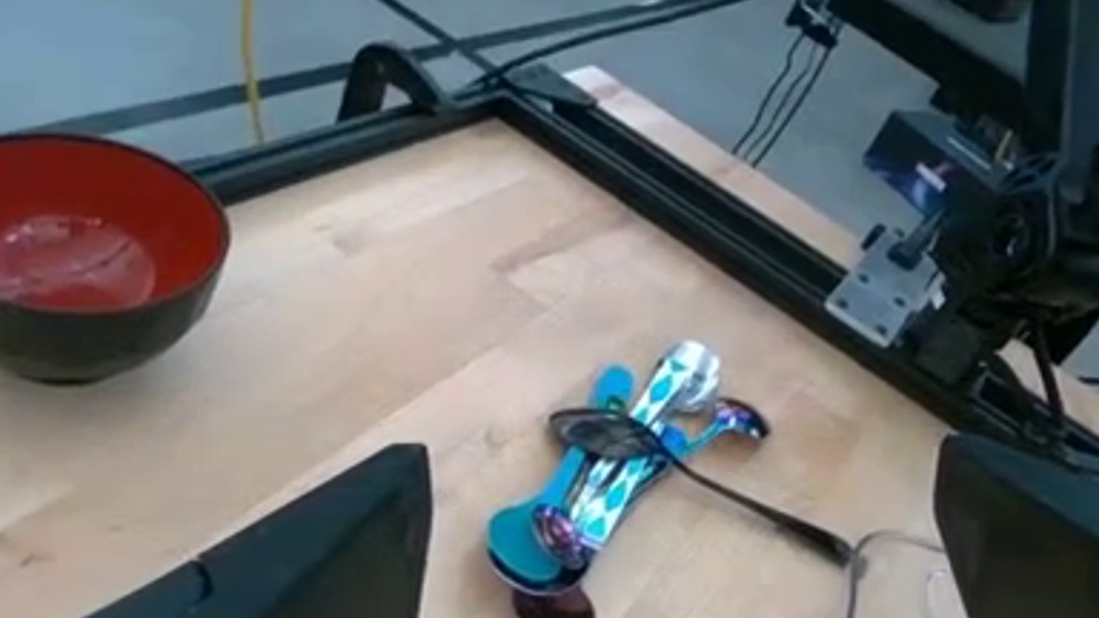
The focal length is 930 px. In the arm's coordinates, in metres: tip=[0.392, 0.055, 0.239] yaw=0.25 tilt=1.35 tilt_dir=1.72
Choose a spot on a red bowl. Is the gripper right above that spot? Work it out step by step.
Red bowl: at (64, 236)
Where the gripper would land: below the image
Offset right in the image: about -0.167 m
Offset up in the image: about 0.256 m
Image right, in the arm's axes = (cos(yaw), sin(yaw)) = (cos(0.25), sin(0.25)) = (0.969, 0.247)
Image up, in the arm's axes = (-sin(yaw), cos(yaw)) = (-0.247, 0.969)
Move = offset right * image right + offset up * image up = -0.167 * (0.969, 0.247) + 0.256 * (-0.247, 0.969) = (-0.225, 0.207) m
Goal = tip + move = (0.392, 0.055) + (-0.225, 0.207) = (0.167, 0.262) m
Length of the move = sqrt((-0.225)^2 + 0.207^2) = 0.306 m
Lined up (within 0.02 m)? 0.306 >= 0.02, so no
